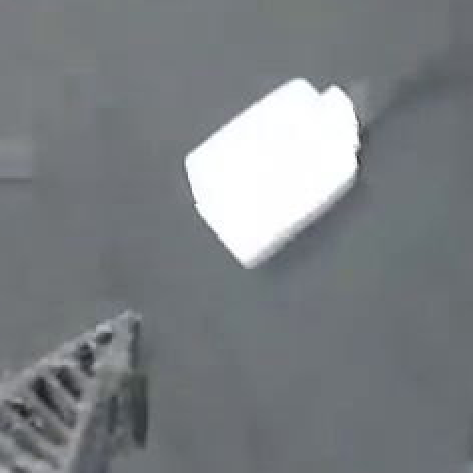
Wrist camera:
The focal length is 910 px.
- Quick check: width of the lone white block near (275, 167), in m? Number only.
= 0.042
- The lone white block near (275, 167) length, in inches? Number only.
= 2.4
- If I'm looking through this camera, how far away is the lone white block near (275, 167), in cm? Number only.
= 29.0
